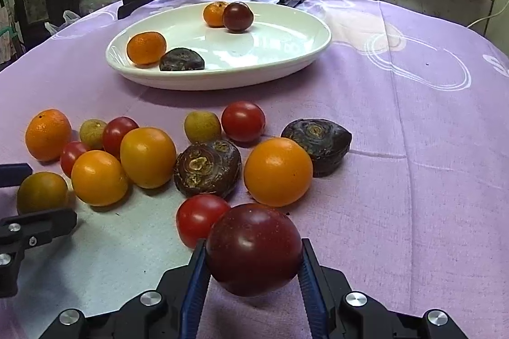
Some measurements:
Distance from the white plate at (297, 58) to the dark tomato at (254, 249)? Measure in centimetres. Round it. 18 centimetres
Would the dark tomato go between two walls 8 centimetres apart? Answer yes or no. yes
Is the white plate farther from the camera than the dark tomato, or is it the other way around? the white plate
